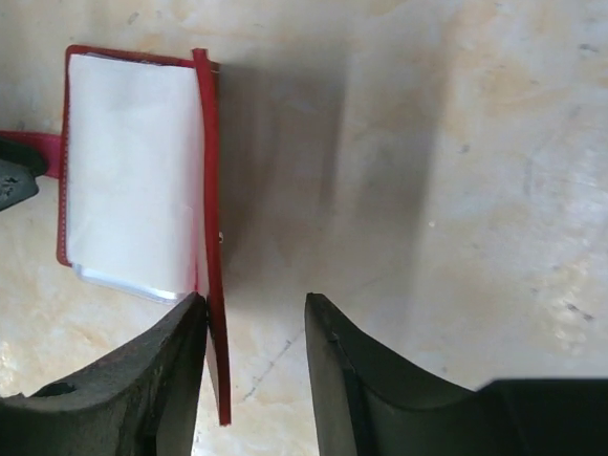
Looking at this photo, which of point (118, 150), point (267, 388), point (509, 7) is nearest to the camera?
point (509, 7)

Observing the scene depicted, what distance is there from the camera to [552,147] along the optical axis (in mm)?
150

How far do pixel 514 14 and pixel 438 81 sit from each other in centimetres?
2.8

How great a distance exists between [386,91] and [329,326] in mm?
91

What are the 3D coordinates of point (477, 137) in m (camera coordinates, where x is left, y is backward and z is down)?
(-0.057, -0.156, -0.030)

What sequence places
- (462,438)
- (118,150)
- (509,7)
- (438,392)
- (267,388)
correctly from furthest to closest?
1. (267,388)
2. (118,150)
3. (509,7)
4. (438,392)
5. (462,438)

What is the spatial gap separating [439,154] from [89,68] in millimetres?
139

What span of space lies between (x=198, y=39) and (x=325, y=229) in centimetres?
9.1

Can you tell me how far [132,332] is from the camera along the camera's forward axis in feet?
0.714

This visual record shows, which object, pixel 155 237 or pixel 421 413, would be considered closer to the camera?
pixel 421 413

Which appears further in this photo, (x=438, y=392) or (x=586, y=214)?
(x=586, y=214)

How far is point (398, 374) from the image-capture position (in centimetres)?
8.1

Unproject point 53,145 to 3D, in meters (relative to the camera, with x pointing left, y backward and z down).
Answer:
(0.121, -0.210, -0.040)

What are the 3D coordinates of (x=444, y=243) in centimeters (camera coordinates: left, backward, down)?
(-5.0, -16.5, 0.6)

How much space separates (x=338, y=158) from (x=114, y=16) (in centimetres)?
11.5

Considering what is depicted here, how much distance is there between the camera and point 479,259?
0.162 m

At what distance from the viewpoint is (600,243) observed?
0.150 meters

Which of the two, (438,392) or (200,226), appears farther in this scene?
(200,226)

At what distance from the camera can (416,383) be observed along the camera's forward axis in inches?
3.04

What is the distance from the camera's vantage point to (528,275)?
15.8 centimetres

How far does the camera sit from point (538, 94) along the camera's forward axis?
0.487 ft

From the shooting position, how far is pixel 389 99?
0.162 meters

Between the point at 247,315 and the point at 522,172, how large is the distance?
118 millimetres
